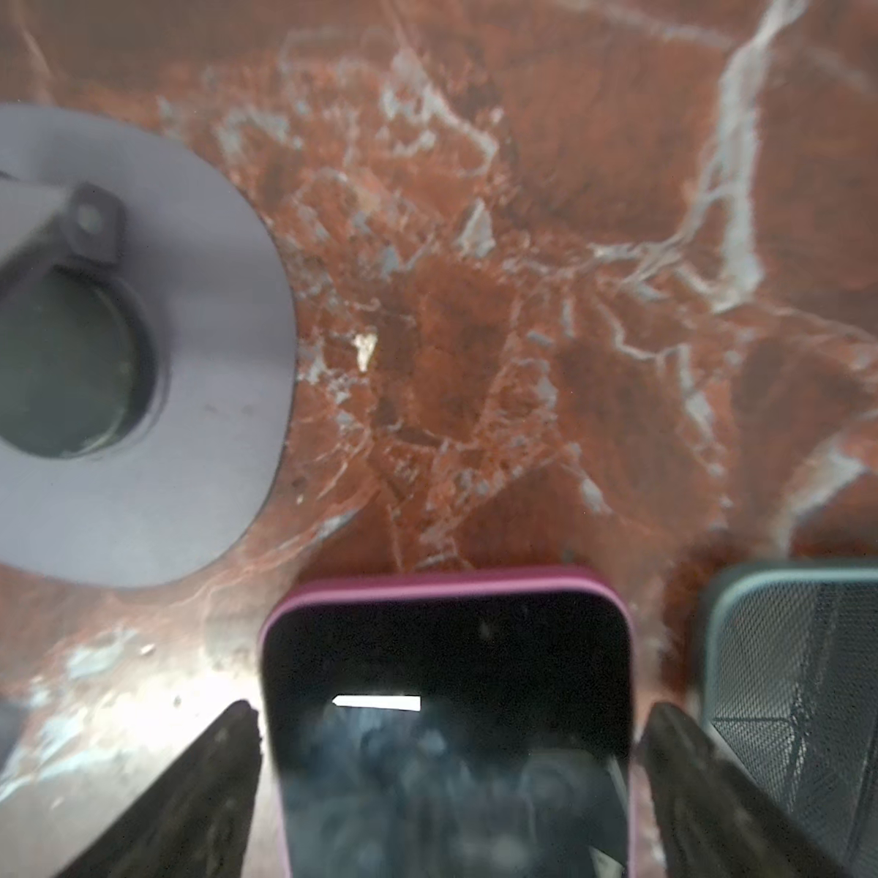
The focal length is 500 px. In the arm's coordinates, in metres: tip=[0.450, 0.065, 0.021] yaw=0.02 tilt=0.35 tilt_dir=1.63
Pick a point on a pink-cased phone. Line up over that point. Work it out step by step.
Pink-cased phone: at (445, 646)
Spot straight below the gripper: (439, 716)
Gap right in the picture ≈ 0.001 m
Gap up in the picture ≈ 0.014 m
Picture right, in the arm's axes = (cos(yaw), sin(yaw)) = (cos(0.02), sin(0.02)) = (1.000, 0.020)
Picture up, in the arm's axes = (-sin(yaw), cos(yaw)) = (-0.020, 1.000)
Move = gap right × picture right + gap up × picture up = 0.001 × (1.000, 0.020) + 0.014 × (-0.020, 1.000) = (0.001, 0.014) m
Target = tip + move = (0.450, 0.065) + (0.001, 0.014) = (0.451, 0.079) m
Distance to move = √(0.001² + 0.014²) = 0.014 m
Already lined up (within 0.02 m)? 0.014 < 0.02, so yes
